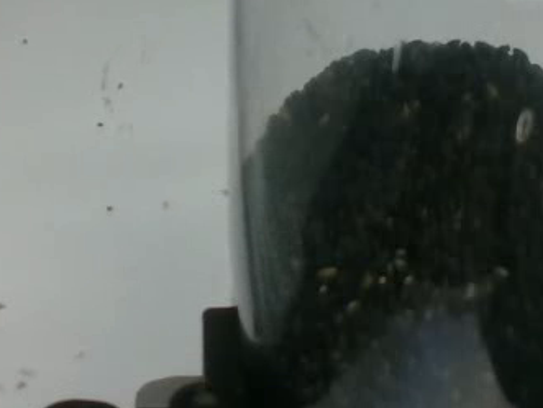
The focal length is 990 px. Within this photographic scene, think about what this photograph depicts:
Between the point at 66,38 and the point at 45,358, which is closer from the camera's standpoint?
the point at 45,358

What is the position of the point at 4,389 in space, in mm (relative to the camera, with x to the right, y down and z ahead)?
(-122, 84, 449)

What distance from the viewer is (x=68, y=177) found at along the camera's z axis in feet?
1.690

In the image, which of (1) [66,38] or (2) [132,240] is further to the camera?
(1) [66,38]

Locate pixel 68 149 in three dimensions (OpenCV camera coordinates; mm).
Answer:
(-109, -29, 527)

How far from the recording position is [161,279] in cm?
46.7

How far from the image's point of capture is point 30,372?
0.451 metres

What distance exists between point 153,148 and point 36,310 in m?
0.105

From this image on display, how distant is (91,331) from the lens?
18.02 inches

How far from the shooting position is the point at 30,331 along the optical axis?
464 millimetres

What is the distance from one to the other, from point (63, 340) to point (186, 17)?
0.690ft

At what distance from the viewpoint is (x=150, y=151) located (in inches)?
20.25

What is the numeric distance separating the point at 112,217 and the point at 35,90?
0.111 m

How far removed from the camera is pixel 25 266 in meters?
0.487

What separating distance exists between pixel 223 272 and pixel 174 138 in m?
0.091

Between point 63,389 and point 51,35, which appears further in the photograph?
point 51,35

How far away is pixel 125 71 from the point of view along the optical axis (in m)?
0.552
